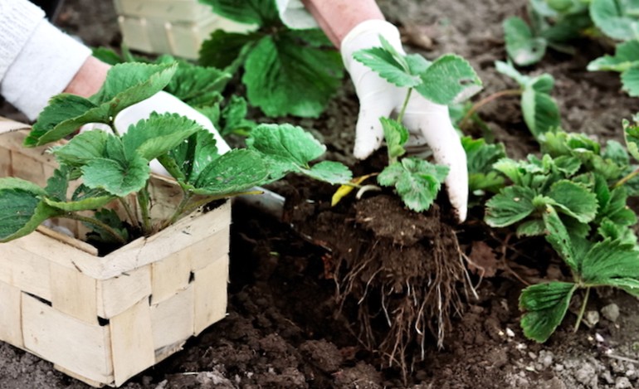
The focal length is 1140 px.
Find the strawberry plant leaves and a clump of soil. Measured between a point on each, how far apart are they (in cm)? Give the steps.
Strawberry plant leaves: at (101, 103), depth: about 85.5 cm
Clump of soil: at (388, 271), depth: about 94.8 cm
Offset in the image plane: about 25.7 cm
Depth offset = 94.8 - 85.5 = 9.3 cm
Straight-line distance = sqrt(offset in the image plane^2 + depth offset^2) = sqrt(25.7^2 + 9.3^2) = 27.3 cm
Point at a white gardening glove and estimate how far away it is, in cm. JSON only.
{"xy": [415, 114], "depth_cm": 101.8}
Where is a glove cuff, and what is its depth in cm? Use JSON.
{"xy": [368, 39], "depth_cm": 104.2}
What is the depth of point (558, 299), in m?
0.973
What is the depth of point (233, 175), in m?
0.850
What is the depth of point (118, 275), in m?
0.834
